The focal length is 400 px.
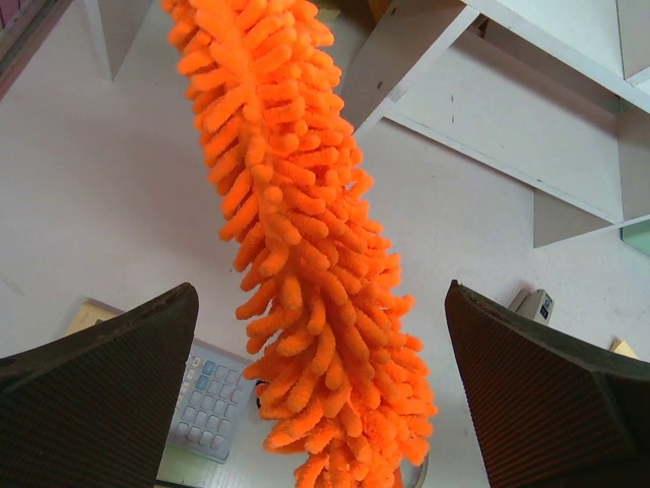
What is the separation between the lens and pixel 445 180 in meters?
0.524

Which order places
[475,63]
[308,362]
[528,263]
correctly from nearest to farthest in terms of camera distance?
[308,362] < [475,63] < [528,263]

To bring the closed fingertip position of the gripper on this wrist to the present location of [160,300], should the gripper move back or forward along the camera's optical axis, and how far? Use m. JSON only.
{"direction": "back", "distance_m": 0.027}

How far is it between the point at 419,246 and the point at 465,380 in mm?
363

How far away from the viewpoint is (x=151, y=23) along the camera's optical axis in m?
0.426

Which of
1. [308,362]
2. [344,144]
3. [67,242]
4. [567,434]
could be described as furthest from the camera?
[67,242]

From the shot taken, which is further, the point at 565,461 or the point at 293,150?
the point at 293,150

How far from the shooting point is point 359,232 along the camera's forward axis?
0.192 meters

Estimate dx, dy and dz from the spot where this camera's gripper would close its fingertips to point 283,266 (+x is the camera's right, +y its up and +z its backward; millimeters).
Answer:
(-16, 8, -21)

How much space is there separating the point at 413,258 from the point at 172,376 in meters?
0.383

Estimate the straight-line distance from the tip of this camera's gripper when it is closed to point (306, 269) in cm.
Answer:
2.2

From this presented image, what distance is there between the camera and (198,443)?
1.071 feet

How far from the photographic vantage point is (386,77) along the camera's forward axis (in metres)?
0.366

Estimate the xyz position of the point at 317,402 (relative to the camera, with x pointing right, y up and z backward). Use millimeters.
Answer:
(-3, -64, -160)

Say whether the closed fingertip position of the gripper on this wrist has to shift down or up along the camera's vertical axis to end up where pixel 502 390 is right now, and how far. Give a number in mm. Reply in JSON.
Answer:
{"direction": "down", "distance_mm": 20}

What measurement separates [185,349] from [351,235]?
8.4 cm

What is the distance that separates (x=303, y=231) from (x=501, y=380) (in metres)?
0.096

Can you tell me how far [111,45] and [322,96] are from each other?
26.0cm

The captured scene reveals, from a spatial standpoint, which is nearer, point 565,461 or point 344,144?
point 565,461

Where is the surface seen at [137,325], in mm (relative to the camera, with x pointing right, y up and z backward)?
(-48, -21, -102)

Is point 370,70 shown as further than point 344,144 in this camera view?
Yes

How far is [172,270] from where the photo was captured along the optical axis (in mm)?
369

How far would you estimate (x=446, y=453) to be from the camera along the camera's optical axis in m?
0.424

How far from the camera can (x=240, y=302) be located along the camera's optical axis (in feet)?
1.263

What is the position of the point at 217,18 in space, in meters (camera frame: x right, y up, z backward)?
(-0.046, 0.096, -0.170)

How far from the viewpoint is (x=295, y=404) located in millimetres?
153

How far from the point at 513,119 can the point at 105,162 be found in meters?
0.411
